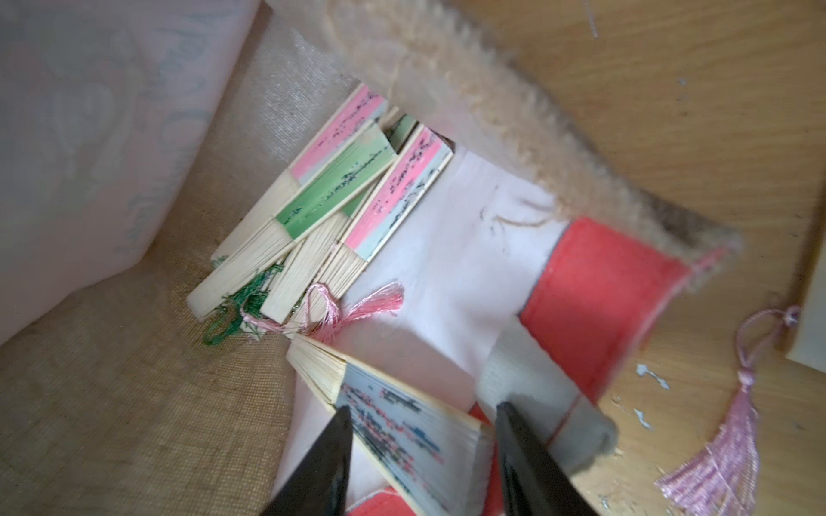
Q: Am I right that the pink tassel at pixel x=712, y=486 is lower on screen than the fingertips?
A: Yes.
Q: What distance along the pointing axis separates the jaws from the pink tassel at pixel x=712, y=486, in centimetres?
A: 2.0 cm.
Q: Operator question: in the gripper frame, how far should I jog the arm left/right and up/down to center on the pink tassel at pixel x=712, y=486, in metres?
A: Right by 0.149 m, down by 0.074 m.
